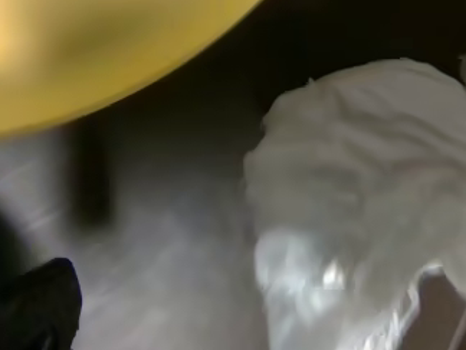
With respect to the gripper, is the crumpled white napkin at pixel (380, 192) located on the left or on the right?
Right
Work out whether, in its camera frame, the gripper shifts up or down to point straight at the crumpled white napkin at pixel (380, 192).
Up
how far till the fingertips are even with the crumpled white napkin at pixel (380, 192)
11mm
